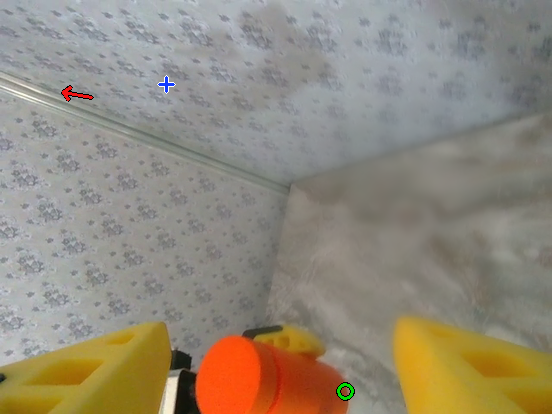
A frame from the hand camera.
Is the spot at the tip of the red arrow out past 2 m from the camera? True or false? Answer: False.
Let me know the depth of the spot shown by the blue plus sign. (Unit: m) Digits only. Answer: 0.614
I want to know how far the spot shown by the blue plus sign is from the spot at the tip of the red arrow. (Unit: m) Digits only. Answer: 0.289
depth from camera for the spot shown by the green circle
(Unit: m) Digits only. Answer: 0.261
